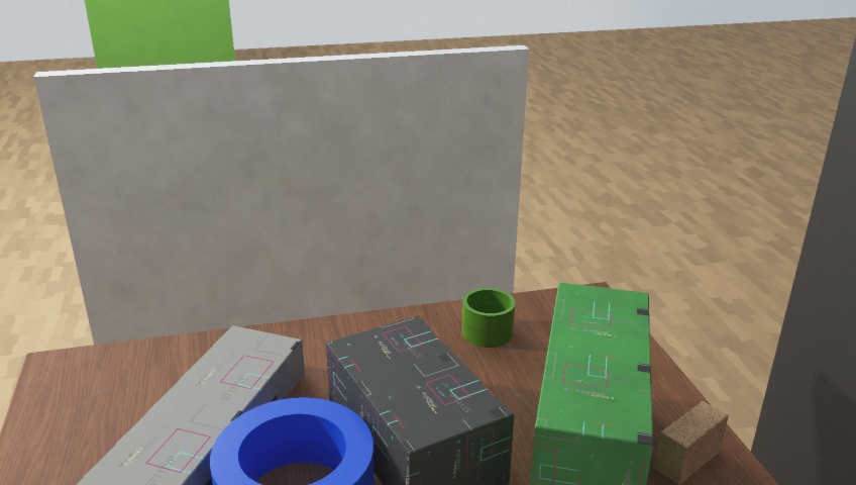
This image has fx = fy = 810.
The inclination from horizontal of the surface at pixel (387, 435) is 90 deg.
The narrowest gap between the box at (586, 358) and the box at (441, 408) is 0.018 m.
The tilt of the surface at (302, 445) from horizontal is 90 deg.
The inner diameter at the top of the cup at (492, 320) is 0.042 m.
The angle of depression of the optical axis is 28 deg.
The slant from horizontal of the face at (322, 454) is 90 deg.
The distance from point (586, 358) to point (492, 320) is 0.192 m.
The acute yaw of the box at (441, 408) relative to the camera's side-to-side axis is 61 deg.
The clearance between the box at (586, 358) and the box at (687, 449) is 0.017 m.
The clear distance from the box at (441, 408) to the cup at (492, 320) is 0.074 m.
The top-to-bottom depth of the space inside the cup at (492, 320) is 0.032 m.
